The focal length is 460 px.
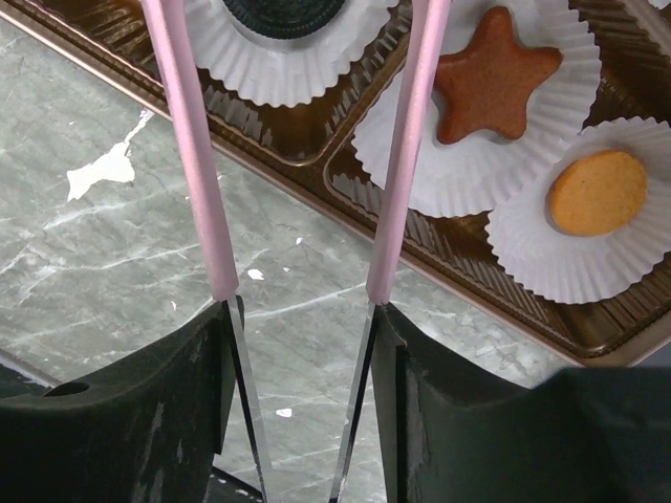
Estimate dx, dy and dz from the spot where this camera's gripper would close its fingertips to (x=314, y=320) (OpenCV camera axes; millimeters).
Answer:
(-2, 19, 95)

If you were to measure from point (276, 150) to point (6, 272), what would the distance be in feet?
0.53

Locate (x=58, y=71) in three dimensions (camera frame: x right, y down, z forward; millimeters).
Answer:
(-105, -68, 167)

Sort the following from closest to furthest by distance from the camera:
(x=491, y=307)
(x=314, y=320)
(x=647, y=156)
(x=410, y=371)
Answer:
(x=410, y=371) → (x=491, y=307) → (x=647, y=156) → (x=314, y=320)

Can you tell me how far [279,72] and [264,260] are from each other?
9.2 cm

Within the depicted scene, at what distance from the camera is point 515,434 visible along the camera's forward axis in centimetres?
4.6

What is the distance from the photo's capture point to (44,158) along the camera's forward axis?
18.4 centimetres

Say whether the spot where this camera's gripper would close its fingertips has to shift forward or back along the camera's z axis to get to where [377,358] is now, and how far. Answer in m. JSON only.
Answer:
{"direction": "back", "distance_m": 0.028}

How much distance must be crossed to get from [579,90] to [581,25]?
2.4 cm

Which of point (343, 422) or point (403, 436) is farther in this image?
point (343, 422)

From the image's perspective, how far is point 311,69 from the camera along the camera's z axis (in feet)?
0.52

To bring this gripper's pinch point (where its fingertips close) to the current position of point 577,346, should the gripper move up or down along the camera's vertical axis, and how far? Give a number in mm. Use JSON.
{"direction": "down", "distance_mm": 24}

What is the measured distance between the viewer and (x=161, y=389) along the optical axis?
78mm

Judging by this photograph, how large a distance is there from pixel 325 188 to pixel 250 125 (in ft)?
0.10

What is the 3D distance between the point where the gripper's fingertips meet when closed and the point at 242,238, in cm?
7.6

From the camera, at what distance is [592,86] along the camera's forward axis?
167 millimetres

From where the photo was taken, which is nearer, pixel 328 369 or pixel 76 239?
pixel 76 239

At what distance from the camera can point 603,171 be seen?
0.20 metres

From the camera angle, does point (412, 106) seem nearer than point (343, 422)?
Yes

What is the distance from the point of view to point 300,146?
14.8 cm

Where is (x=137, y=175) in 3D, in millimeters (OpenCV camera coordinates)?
(-85, -33, 191)

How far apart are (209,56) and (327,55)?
0.132 feet

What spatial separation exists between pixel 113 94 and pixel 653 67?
0.19 metres

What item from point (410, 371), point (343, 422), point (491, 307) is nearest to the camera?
point (410, 371)

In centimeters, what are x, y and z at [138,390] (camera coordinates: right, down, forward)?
(-3.2, 2.3, 7.4)

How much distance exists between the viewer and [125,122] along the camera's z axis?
17.9cm

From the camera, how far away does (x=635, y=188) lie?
0.20 metres
